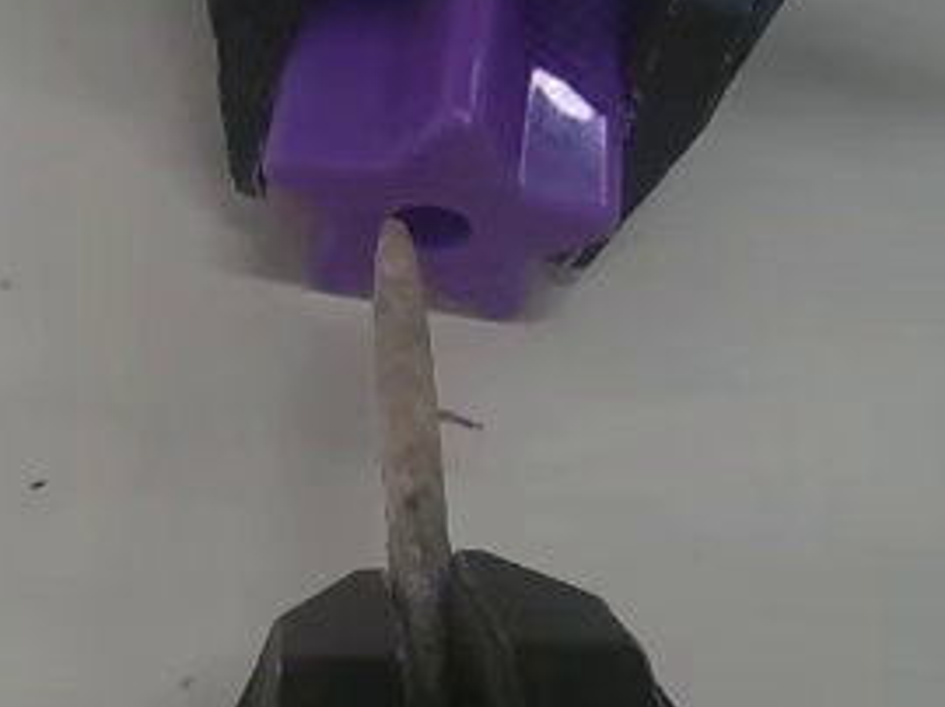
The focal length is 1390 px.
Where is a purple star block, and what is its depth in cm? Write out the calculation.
Pixel: (453, 92)
Edges: (288, 58), (620, 111)
Size in pixels = √((620 − 288)² + (111 − 58)²) = 336 px
Physical size ≈ 3.0 cm
Distance = focal length × physical size / size in pixels = 1390 × 3.0 / 336 = 12.4 cm
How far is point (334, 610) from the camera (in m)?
0.087
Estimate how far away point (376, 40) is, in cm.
12.5
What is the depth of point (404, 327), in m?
0.121
